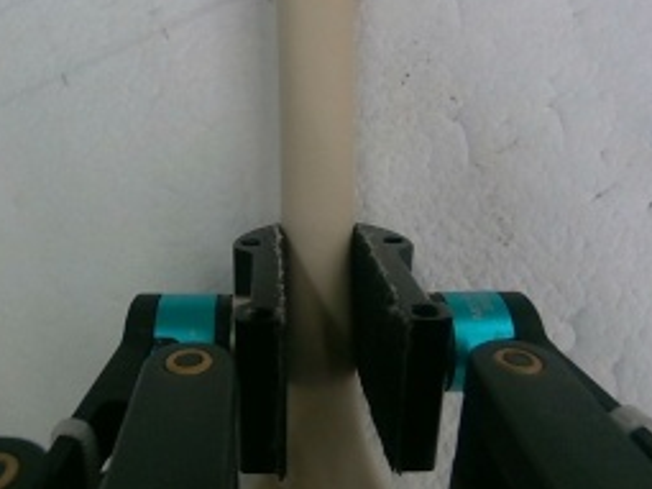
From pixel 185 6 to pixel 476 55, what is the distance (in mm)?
63

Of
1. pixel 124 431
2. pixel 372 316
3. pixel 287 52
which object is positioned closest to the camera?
pixel 124 431

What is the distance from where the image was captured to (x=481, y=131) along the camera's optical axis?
0.118 metres

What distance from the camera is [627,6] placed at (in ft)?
0.407

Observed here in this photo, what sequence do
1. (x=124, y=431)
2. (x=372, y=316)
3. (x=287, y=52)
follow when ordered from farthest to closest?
(x=287, y=52) → (x=372, y=316) → (x=124, y=431)

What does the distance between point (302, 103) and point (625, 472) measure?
0.075m

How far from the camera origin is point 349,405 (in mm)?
91

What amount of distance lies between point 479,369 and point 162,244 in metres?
0.070

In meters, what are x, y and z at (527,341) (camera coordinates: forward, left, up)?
(0.075, -0.026, -0.013)

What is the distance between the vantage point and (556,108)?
12.0 cm

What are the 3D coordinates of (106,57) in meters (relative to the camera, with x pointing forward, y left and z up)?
(0.116, 0.048, 0.040)

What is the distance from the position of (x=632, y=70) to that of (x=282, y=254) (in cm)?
8.4

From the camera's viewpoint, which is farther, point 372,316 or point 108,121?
point 108,121

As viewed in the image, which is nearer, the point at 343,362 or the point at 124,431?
the point at 124,431

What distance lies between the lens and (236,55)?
0.385ft

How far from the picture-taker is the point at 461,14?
0.122m

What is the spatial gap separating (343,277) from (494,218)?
0.039 m

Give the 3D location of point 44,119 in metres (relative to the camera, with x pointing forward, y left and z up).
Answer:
(0.113, 0.060, 0.027)

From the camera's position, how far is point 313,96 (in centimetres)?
10.3

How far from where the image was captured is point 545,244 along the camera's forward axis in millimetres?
116

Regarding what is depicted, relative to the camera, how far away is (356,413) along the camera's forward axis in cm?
9.2

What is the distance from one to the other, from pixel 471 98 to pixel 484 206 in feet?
0.074

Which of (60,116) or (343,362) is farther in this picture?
(60,116)
